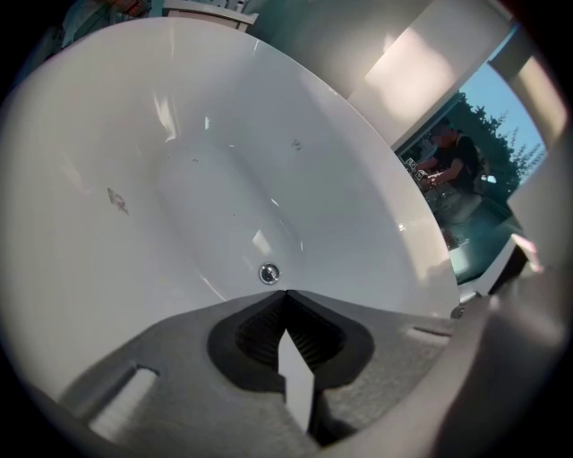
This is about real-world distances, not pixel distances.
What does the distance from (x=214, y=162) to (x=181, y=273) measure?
429 millimetres

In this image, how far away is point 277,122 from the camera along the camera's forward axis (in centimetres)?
42.2

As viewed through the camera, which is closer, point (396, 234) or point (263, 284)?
point (396, 234)

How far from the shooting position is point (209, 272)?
0.364m

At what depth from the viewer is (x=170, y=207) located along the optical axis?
37.5cm

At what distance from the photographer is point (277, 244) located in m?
0.472

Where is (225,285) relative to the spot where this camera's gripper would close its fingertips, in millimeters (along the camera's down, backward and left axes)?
(118, -257, 191)

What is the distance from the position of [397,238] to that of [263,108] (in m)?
0.636

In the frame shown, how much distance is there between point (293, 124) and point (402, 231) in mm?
471

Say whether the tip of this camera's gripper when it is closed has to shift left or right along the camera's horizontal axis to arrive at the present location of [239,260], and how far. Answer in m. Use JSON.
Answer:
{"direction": "left", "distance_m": 0.159}

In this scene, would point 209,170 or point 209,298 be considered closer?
point 209,298

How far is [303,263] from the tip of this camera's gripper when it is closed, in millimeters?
376

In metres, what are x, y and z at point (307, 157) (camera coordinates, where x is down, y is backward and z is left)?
(-0.231, -0.416, -0.067)

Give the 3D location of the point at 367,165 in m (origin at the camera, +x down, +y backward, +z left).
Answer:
(-0.172, -0.320, -0.218)

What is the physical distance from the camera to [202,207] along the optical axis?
16.69 inches

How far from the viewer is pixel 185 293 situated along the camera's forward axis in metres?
0.314

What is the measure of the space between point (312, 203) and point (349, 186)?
133 mm

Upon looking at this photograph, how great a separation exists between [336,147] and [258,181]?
12.08 inches

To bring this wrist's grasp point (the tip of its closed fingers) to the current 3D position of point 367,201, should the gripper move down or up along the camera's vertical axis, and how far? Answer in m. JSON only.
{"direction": "up", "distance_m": 0.129}

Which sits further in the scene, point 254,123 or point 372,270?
point 254,123

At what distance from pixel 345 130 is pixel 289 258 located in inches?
17.40

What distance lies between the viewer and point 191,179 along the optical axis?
17.09 inches

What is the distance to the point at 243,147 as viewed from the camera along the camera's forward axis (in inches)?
20.21

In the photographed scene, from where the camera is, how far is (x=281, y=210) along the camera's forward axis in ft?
1.636

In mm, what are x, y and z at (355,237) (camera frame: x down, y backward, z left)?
(28, -393, -211)
